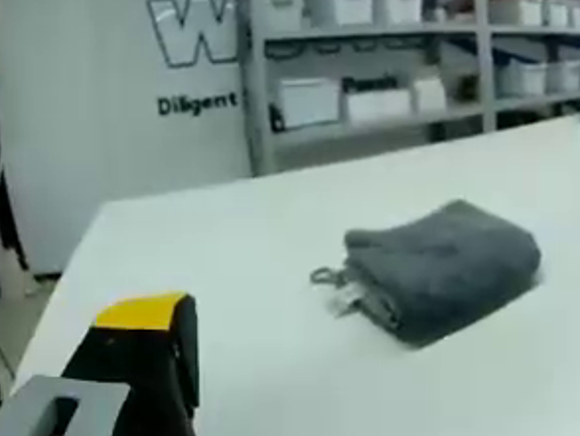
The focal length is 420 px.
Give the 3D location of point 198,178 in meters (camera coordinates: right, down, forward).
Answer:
(-0.605, -0.230, 2.699)

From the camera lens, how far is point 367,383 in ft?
1.076

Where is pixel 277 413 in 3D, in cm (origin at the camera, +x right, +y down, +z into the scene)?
(-2.1, 15.7, 31.3)

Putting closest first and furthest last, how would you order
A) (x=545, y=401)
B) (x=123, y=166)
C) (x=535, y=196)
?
(x=545, y=401) → (x=535, y=196) → (x=123, y=166)

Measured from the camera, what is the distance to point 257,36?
2042 millimetres

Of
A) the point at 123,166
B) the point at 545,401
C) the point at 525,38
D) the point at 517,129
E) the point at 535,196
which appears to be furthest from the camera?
the point at 525,38

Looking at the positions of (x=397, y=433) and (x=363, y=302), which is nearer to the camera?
(x=397, y=433)

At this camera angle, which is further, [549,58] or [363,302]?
[549,58]

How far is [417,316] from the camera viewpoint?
1.179 ft

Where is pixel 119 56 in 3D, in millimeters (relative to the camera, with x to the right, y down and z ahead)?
(-1135, -907, 2357)

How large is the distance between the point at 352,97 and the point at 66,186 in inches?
76.93

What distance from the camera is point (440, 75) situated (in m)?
2.628

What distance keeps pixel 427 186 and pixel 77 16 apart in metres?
2.445

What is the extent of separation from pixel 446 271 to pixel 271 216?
1.482 ft

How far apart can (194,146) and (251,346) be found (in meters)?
2.369

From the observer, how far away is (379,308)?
0.408 metres

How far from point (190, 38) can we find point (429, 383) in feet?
8.459

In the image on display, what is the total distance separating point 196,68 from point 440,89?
163.5 cm

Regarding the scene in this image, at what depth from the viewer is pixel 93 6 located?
7.285 feet

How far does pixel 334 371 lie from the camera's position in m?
0.352

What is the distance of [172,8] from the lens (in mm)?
2366

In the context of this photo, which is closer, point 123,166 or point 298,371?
point 298,371

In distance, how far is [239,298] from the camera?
1.658 ft
